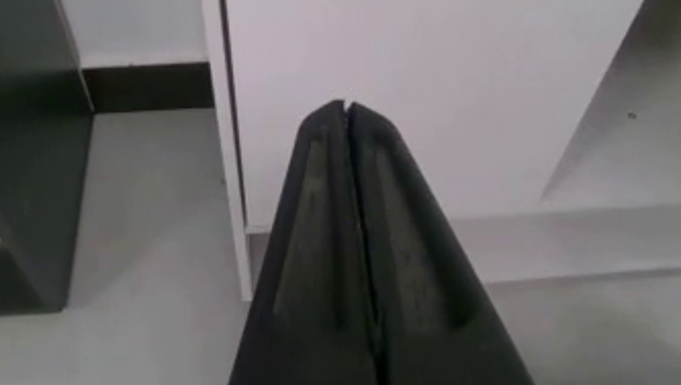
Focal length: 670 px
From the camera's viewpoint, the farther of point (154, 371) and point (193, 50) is point (193, 50).
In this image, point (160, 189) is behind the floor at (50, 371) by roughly 12.7 centimeters.
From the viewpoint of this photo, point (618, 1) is 39.9 centimeters away.
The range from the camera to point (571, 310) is 69.6 centimeters.
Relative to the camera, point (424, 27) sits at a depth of 39.7 centimeters.
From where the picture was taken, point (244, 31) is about 38.2 centimeters away.
